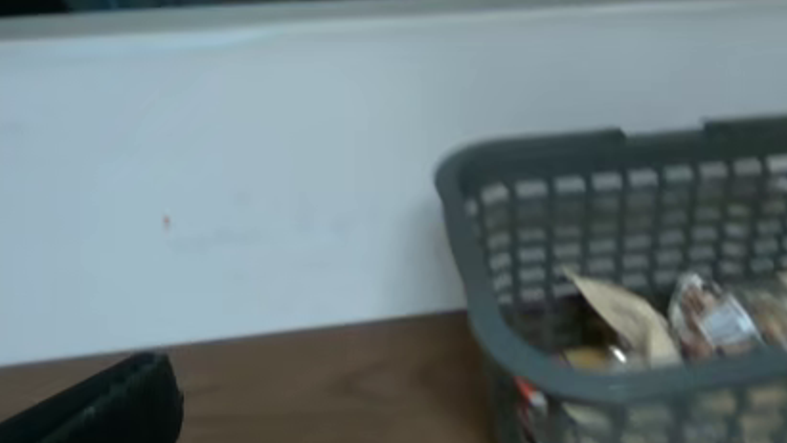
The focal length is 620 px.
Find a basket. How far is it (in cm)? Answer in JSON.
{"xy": [738, 200], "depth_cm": 62.0}
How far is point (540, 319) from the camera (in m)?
0.63
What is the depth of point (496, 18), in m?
0.63
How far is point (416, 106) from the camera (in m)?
0.66
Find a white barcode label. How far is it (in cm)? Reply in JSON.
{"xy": [728, 328], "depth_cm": 52.2}
